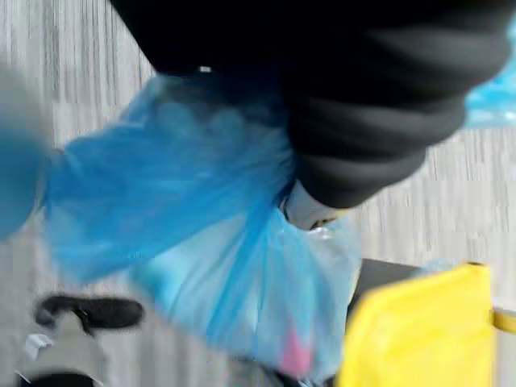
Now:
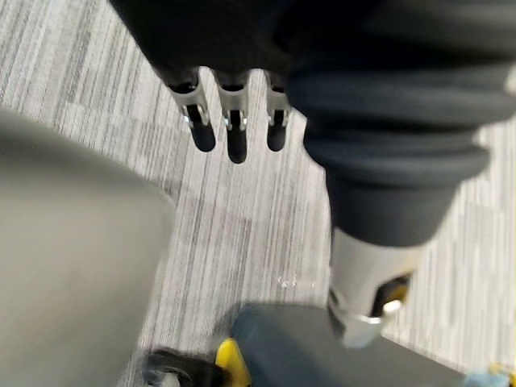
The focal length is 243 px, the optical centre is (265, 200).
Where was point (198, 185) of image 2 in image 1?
hidden
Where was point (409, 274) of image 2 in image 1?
moved
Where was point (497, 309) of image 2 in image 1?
[450, 222]
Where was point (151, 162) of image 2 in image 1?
hidden
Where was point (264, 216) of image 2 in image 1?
hidden
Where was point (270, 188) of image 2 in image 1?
hidden
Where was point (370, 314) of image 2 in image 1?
moved
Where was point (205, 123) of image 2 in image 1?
moved
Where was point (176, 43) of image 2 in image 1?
on the gripper
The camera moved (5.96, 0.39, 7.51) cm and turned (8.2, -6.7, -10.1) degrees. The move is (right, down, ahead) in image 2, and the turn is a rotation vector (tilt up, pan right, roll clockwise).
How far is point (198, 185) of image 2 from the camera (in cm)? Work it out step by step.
In image 1: hidden, so can't triangulate
Depth by eye ≈ 52.4 cm
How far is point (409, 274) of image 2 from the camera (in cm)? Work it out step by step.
In image 1: it moved, so can't triangulate
Depth by eye ≈ 12.7 cm
